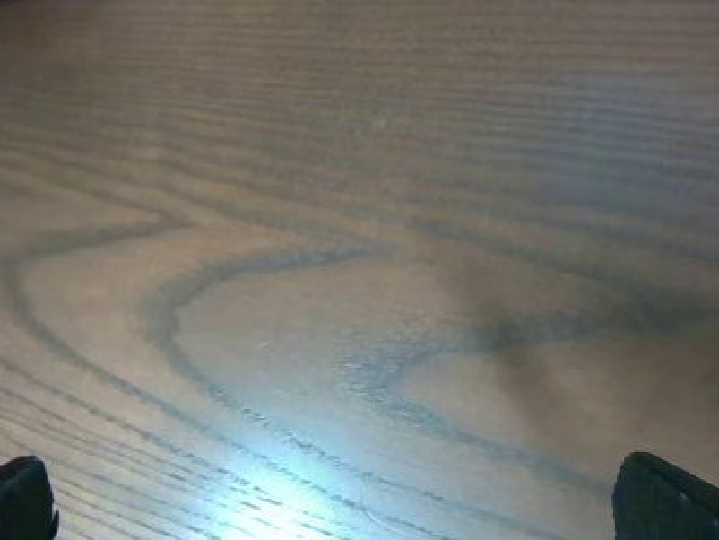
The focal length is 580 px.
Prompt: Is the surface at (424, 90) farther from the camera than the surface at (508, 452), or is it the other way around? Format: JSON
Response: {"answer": "surface at (424, 90)"}

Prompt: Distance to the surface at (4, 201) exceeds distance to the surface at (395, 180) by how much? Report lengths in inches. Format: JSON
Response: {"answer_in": 2.3}

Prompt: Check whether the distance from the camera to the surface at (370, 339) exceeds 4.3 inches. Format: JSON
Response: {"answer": true}

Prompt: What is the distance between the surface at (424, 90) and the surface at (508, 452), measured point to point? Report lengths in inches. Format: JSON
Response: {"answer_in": 5.3}

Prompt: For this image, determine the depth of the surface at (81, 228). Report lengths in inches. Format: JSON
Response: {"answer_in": 10.4}

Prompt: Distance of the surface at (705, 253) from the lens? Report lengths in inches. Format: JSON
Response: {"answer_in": 7.4}

